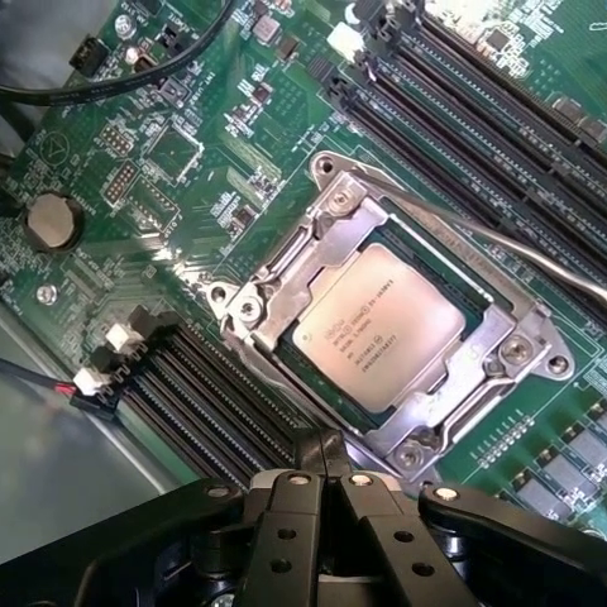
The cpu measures 4.3 cm across.
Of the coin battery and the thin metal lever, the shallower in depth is the thin metal lever.
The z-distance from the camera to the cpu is 15.4 cm.
